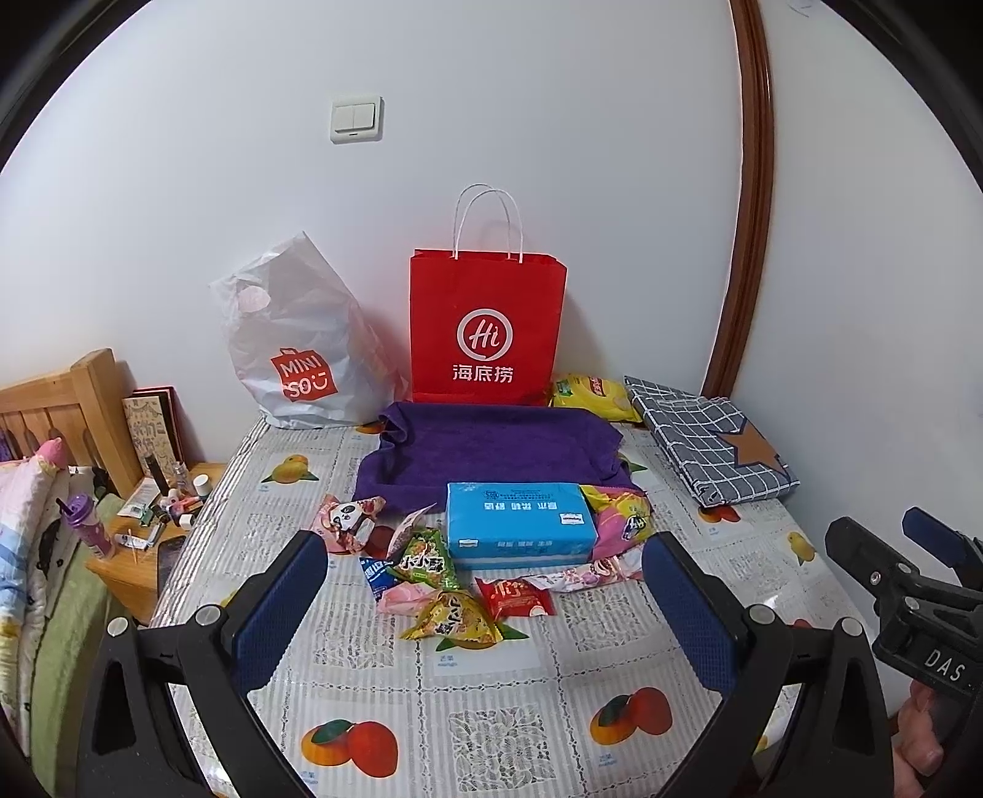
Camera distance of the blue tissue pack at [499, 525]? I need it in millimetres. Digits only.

376

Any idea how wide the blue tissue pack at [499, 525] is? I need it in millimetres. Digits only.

94

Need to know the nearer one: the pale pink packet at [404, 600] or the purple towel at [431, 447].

pale pink packet

